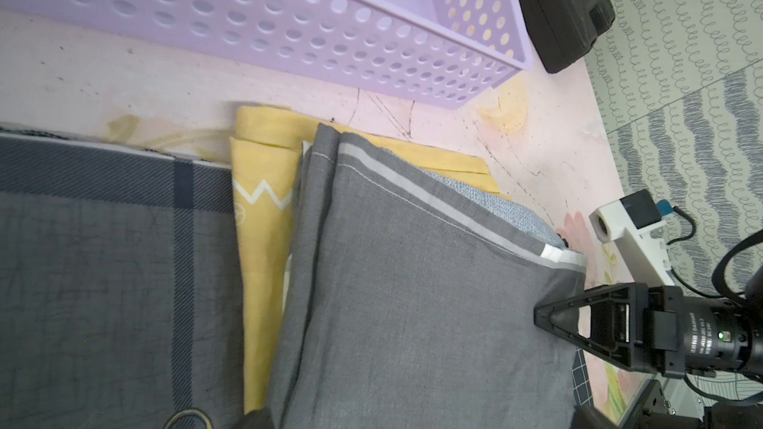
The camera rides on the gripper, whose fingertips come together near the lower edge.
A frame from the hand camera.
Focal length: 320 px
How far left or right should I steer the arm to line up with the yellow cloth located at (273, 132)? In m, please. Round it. left by 0.09 metres
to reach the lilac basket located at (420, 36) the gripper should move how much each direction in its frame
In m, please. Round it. left by 0.00 metres, then up by 0.11 metres, then forward by 0.18 metres
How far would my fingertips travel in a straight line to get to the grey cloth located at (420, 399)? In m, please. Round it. 0.10 metres
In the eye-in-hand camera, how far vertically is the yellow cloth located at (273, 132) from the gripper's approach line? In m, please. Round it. up by 0.06 metres
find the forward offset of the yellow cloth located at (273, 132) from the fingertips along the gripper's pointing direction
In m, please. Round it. 0.13 metres
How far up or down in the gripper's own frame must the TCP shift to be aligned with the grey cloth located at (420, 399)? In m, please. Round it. down by 0.07 metres
